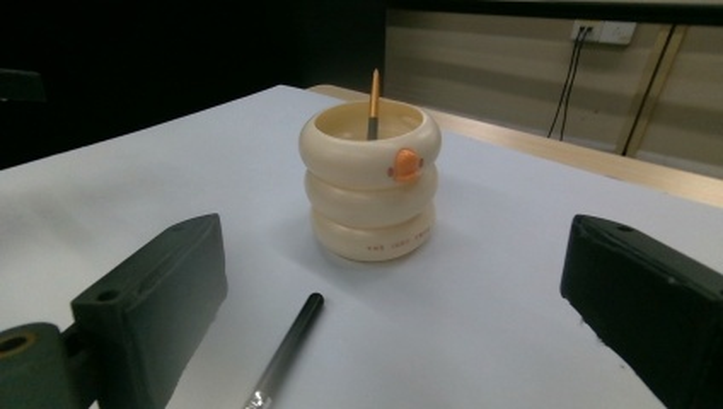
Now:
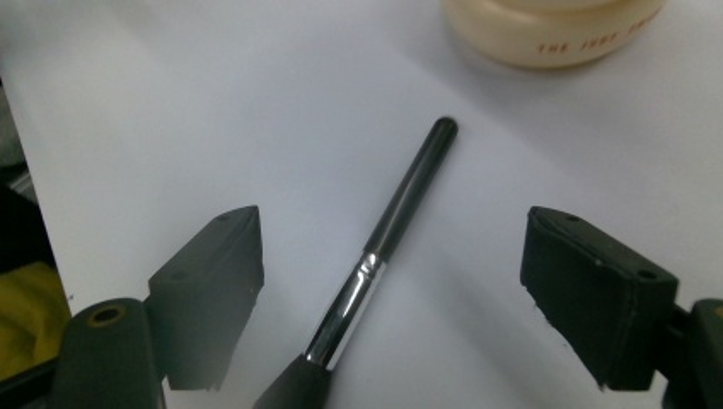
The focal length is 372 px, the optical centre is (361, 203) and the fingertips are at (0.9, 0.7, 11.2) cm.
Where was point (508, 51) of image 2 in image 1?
[353, 252]
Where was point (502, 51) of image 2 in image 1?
[349, 252]
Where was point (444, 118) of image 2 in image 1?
[314, 293]
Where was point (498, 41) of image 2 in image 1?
[348, 247]
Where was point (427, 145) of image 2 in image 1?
[301, 310]
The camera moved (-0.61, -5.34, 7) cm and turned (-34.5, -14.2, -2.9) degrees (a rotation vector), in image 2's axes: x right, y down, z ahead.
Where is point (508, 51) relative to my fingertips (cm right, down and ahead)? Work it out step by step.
Same point in image 1: (353, 252)
Lens distortion: small
With the camera's turn undone = (353, 252) rotated by (34.5, 14.2, 2.9) degrees = (458, 12)
Disparity in x = 458 − 508 = -50 px
Pixels from centre = 458 − 361 = 97 px
Depth = (focal length × move right − pixels from centre × move ahead) ÷ disparity = (372 × (-0.61) − 97 × 7) ÷ (-50) = (-226.92 − 679) ÷ (-50) = -905.92 ÷ (-50) = 18.1 cm
Right of the camera ≈ 7.3 cm
Down from the camera ≈ -7.5 cm
From the fingertips = (right, down, depth) − fingertips = (7.3, -7.5, 18.1) − (0.9, 0.7, 11.2) = (6.4, -8.2, 6.9) cm
Between the fingers? no
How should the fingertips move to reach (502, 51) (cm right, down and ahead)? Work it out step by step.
Same point in image 1: (349, 252)
Lens distortion: small
With the camera's turn undone = (349, 252) rotated by (34.5, 14.2, 2.9) degrees = (453, 12)
Disparity in x = 453 − 502 = -49 px
Pixels from centre = 453 − 361 = 92 px
Depth = (focal length × move right − pixels from centre × move ahead) ÷ disparity = (372 × (-0.61) − 92 × 7) ÷ (-49) = (-226.92 − 644) ÷ (-49) = -870.92 ÷ (-49) = 17.8 cm
Right of the camera = (x − centre x) × depth ÷ focal length = (502 − 361) × 17.8 ÷ 372 = 6.7 cm
Down from the camera = (y − centre y) × depth ÷ focal length = (51 − 203) × 17.8 ÷ 372 = -7.3 cm
From the fingertips = (right, down, depth) − fingertips = (6.7, -7.3, 17.8) − (0.9, 0.7, 11.2) = (5.8, -8.0, 6.6) cm
Between the fingers? no
